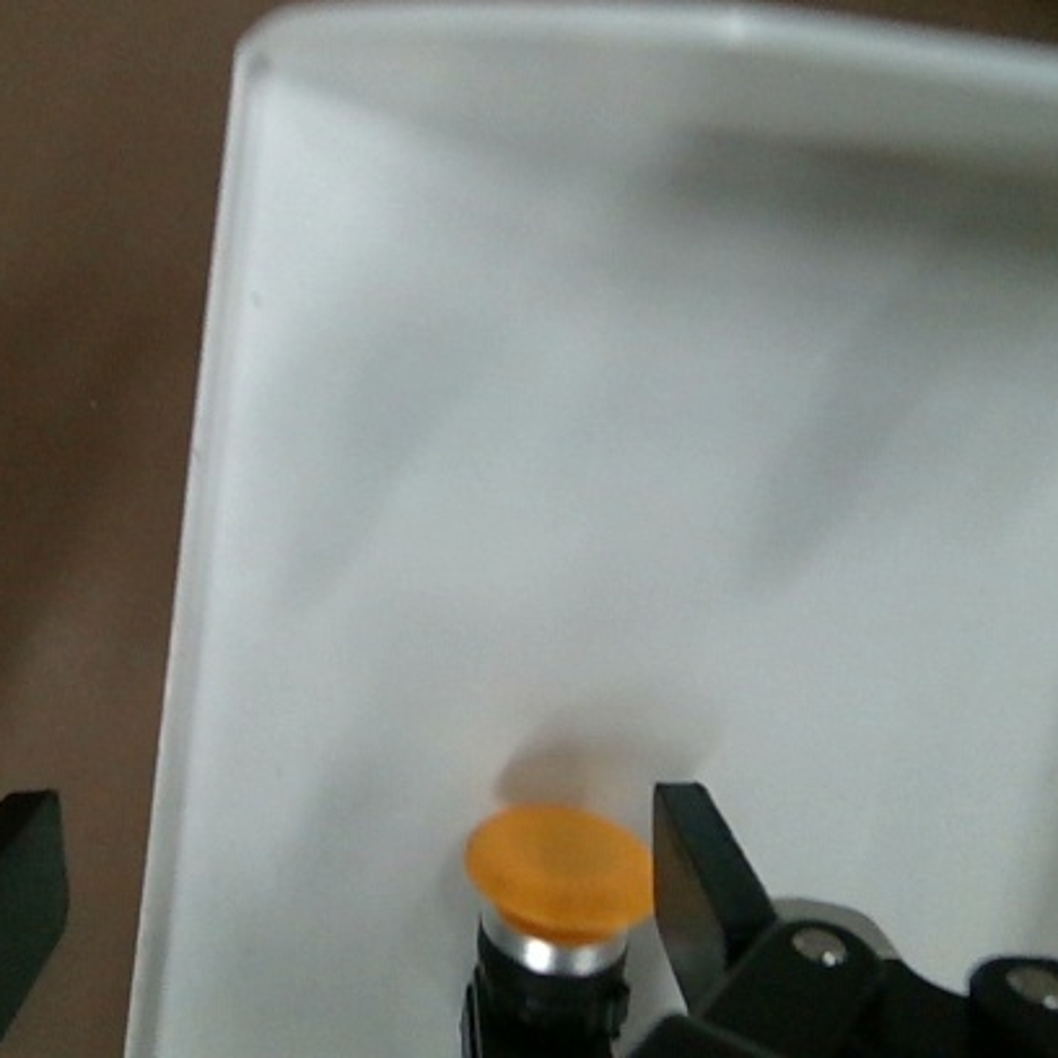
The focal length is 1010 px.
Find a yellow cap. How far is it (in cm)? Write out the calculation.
Position in the image: (566, 875)
Edges: (558, 807), (558, 942)
Size in the image = 942 - 807 = 135 px
True size ~ 2.8 cm
Depth = focal length * true size / size in the image = 1010 * 2.8 / 135 = 20.9 cm
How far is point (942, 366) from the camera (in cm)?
20.3
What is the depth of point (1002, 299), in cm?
20.1
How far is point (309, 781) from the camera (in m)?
0.221
